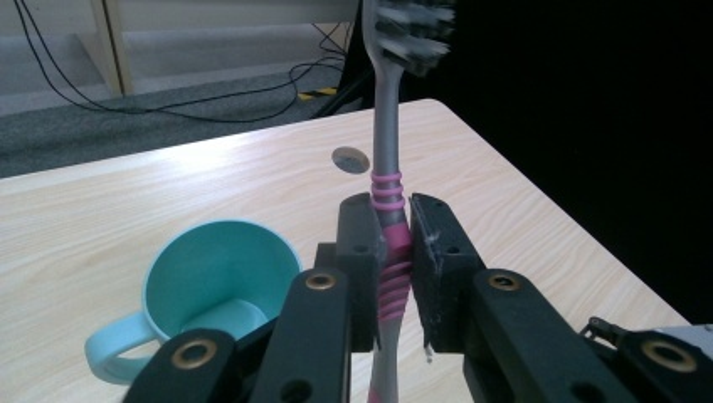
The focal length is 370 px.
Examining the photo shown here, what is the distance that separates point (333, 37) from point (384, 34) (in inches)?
88.15

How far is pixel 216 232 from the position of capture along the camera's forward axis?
9.22 inches

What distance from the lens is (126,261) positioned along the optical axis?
300 mm

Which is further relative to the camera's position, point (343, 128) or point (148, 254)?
point (343, 128)

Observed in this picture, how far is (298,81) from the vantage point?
1.79 metres

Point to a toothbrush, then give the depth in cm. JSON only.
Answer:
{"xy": [385, 219], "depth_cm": 10.0}

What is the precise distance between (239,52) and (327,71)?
444mm

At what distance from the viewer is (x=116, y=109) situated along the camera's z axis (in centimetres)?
131.1

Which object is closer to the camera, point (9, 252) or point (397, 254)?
point (397, 254)

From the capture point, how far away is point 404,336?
325mm

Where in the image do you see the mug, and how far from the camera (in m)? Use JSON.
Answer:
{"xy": [221, 284], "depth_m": 0.271}

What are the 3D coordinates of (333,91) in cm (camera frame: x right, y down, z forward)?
(-11.5, -54.9, 181.4)

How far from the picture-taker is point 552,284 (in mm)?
419

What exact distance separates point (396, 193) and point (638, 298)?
0.50 metres

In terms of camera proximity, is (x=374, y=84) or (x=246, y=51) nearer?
(x=374, y=84)

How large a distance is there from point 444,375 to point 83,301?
0.29 metres

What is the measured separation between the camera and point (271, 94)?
1.65 meters

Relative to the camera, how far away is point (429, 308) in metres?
0.08

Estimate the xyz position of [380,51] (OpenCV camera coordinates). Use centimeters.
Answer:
(0.6, -3.6, 8.7)
